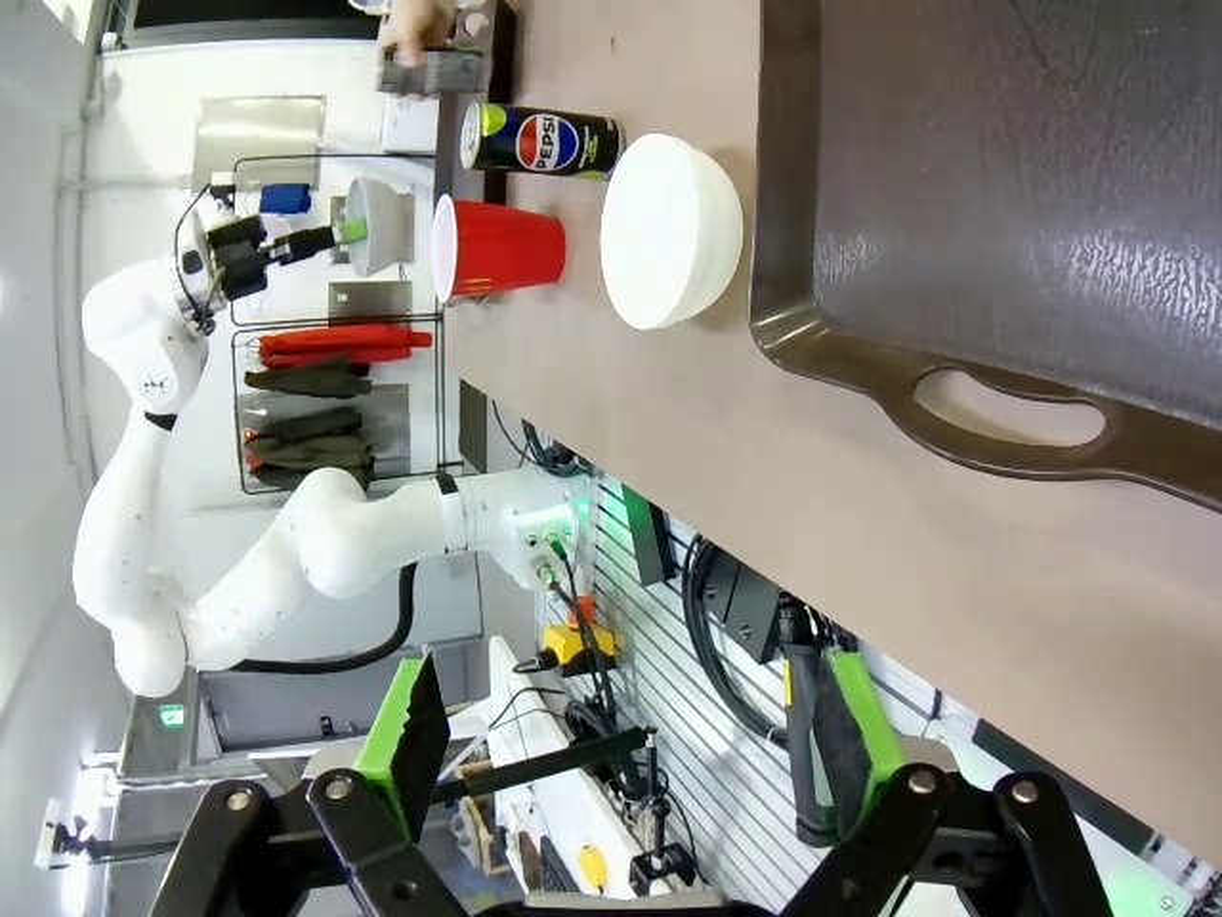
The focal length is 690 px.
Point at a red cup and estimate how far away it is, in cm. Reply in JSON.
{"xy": [489, 249], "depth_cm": 56.1}
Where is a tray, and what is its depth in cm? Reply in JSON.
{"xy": [990, 180], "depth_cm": 22.4}
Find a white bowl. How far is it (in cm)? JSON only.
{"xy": [673, 211], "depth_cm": 34.8}
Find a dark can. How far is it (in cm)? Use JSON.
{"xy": [510, 138], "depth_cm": 44.8}
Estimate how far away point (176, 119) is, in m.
3.015
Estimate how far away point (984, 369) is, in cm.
24.3
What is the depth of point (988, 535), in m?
0.252
